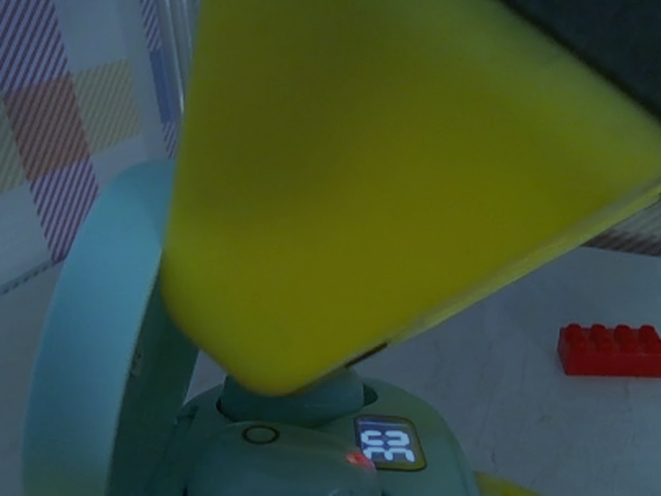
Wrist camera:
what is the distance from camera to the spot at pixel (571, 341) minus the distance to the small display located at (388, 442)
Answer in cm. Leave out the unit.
35.9
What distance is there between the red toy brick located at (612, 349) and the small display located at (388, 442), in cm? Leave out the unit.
40.0
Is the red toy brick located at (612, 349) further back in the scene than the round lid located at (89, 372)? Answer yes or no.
Yes.
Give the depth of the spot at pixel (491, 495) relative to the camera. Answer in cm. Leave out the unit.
7.5
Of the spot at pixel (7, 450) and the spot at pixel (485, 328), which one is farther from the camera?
spot at pixel (485, 328)
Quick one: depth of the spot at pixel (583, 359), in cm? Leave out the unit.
43.2
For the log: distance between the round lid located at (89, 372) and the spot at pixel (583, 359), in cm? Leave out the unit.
43.0
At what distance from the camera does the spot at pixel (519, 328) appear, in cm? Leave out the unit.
49.3
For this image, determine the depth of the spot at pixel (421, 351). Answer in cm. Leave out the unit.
47.1
